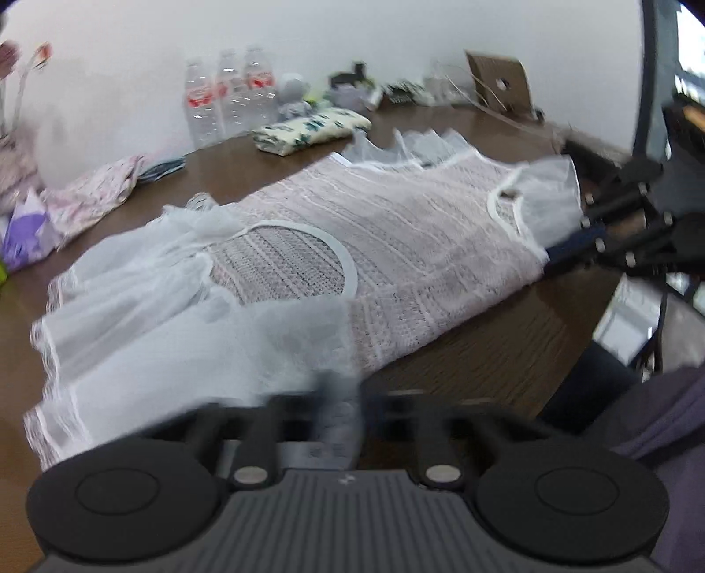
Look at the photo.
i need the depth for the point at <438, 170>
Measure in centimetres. 37.5
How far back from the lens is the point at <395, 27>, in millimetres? 725
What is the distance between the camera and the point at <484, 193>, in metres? 0.321
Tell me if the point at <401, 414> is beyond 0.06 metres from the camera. Yep.
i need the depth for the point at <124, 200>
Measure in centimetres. 44.8
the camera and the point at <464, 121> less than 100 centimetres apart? Yep.
